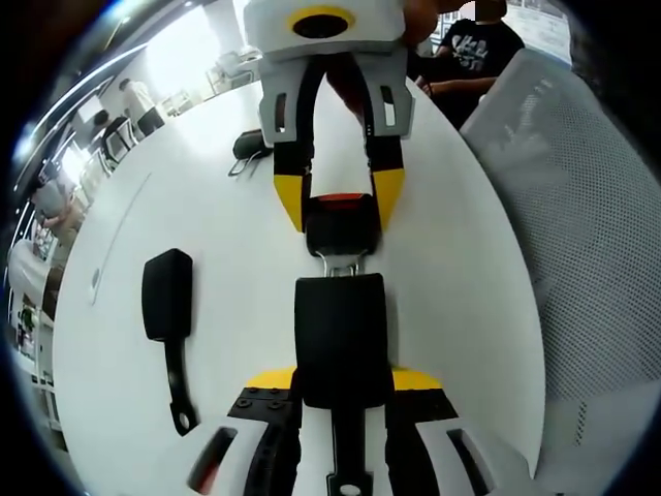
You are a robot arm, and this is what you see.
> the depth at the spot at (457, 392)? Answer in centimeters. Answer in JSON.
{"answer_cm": 11.4}
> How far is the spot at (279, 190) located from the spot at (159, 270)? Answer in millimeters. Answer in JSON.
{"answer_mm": 127}
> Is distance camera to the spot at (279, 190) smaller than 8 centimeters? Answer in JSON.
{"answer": false}
